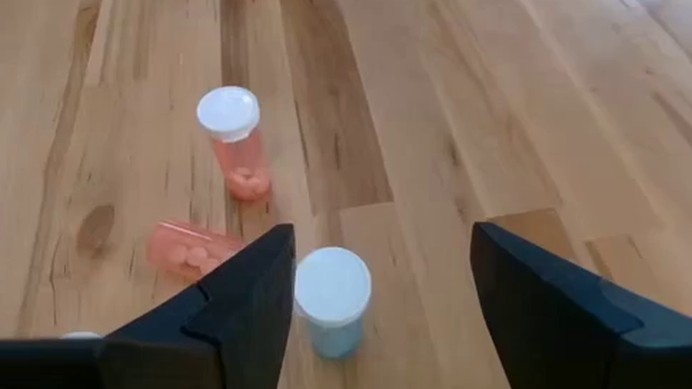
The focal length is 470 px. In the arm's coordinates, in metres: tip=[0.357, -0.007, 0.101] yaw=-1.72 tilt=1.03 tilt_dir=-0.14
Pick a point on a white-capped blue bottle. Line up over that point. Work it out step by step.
White-capped blue bottle: at (333, 301)
Where the gripper would land: (373, 367)
Offset right in the picture ≈ -0.015 m
Offset up in the picture ≈ 0.005 m
Picture right, in the arm's axes = (cos(yaw), sin(yaw)) = (cos(-1.72), sin(-1.72)) = (-0.149, -0.989)
Picture up, in the arm's axes = (-sin(yaw), cos(yaw)) = (0.989, -0.149)
Move = offset right · picture right + offset up · picture up = -0.015 · (-0.149, -0.989) + 0.005 · (0.989, -0.149) = (0.007, 0.014) m
Goal = tip + move = (0.357, -0.007) + (0.007, 0.014) = (0.364, 0.007) m
Distance to move = √(0.007² + 0.014²) = 0.016 m
Lined up already (within 0.02 m)? 0.016 < 0.02, so yes
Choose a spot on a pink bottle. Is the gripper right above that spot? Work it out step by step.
Pink bottle: at (235, 139)
Where the gripper would land: (373, 367)
Offset right in the picture ≈ -0.059 m
Offset up in the picture ≈ 0.077 m
Picture right, in the arm's axes = (cos(yaw), sin(yaw)) = (cos(-1.72), sin(-1.72)) = (-0.149, -0.989)
Picture up, in the arm's axes = (-sin(yaw), cos(yaw)) = (0.989, -0.149)
Move = offset right · picture right + offset up · picture up = -0.059 · (-0.149, -0.989) + 0.077 · (0.989, -0.149) = (0.085, 0.047) m
Goal = tip + move = (0.357, -0.007) + (0.085, 0.047) = (0.442, 0.040) m
Distance to move = √(0.085² + 0.047²) = 0.097 m
Lined up (within 0.02 m)? 0.097 ≥ 0.02, so no
